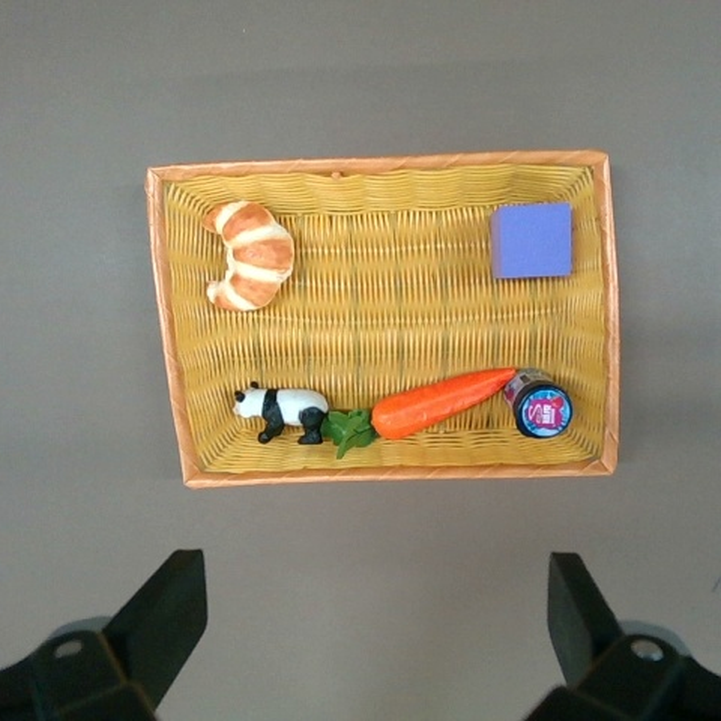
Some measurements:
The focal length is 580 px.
What is the vertical displacement of the basket located at (389, 307) from the gripper axis in the gripper's own frame?
a. 85 millimetres up b. 85 millimetres down
a
Looking down from my wrist, is the small black-and-white toy located at (283, 406) off to my left?
a. No b. Yes
b
is the carrot located at (416, 409) more right than the gripper fingers
a. No b. Yes
b
Would a 700 millimetres advance of the TCP along its approach vector fall short of the basket located at (389, 307)?
a. Yes b. No
b
How far forward of the tool tip is the small black-and-white toy located at (283, 406), along the tool axis?
a. 764 millimetres b. 388 millimetres
b
